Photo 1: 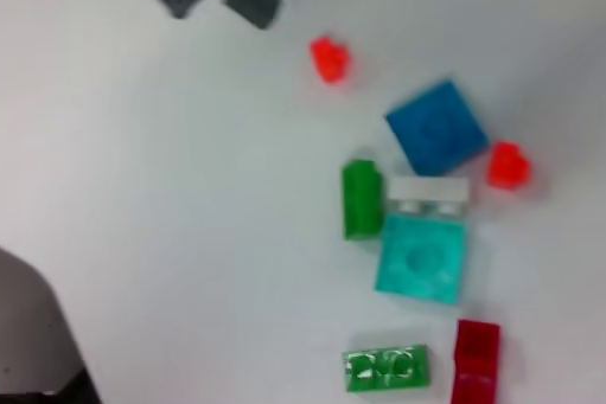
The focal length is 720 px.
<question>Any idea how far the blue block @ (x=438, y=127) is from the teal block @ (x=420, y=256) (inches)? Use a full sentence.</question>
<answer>The real-world distance between the blue block @ (x=438, y=127) and the teal block @ (x=420, y=256) is approximately 2.1 in.</answer>
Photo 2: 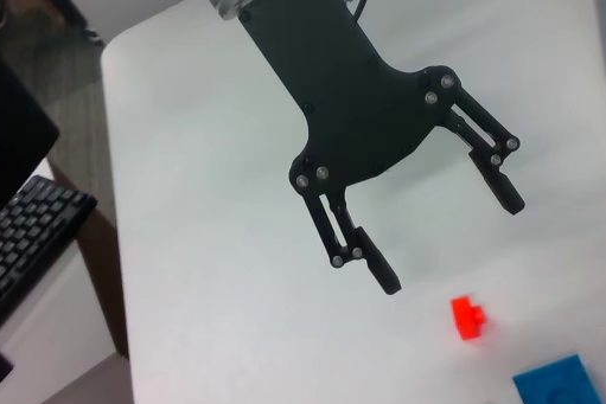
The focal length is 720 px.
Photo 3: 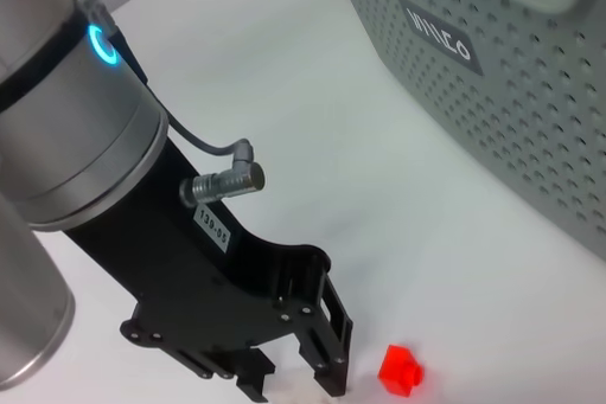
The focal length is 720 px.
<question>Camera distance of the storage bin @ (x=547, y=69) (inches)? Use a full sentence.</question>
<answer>The camera depth at the storage bin @ (x=547, y=69) is 9.0 in.</answer>
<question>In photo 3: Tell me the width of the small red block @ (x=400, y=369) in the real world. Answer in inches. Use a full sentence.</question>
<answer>The small red block @ (x=400, y=369) measures 0.7 in across.</answer>
